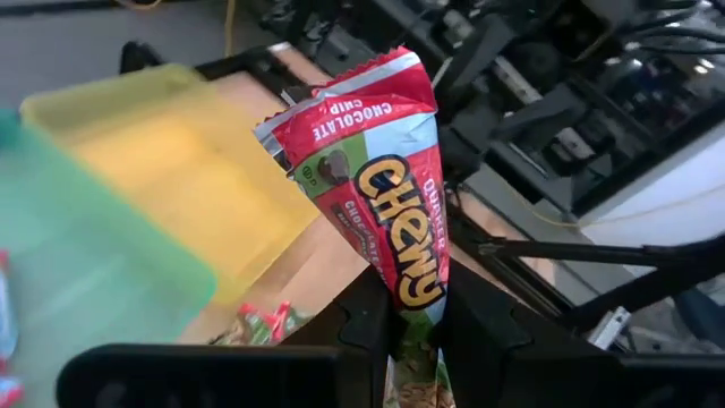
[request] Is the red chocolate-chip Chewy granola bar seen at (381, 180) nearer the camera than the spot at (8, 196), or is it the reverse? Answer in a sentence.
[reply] Between the red chocolate-chip Chewy granola bar seen at (381, 180) and the spot at (8, 196), the one closer to the camera is the red chocolate-chip Chewy granola bar seen at (381, 180).
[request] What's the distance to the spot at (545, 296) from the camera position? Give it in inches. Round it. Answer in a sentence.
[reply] The distance between the lens and the spot at (545, 296) is 26 inches.
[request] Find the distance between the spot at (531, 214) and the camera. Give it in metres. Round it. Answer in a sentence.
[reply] In camera coordinates, the spot at (531, 214) has a depth of 0.90 metres.
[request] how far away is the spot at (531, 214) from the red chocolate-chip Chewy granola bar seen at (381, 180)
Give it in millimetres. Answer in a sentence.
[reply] The segment joining the red chocolate-chip Chewy granola bar seen at (381, 180) and the spot at (531, 214) has a length of 916 millimetres.
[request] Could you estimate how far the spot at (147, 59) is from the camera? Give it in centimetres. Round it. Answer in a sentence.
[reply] The distance from the camera to the spot at (147, 59) is 48 centimetres.
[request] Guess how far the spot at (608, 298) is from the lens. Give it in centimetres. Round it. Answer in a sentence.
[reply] The distance between the lens and the spot at (608, 298) is 59 centimetres.
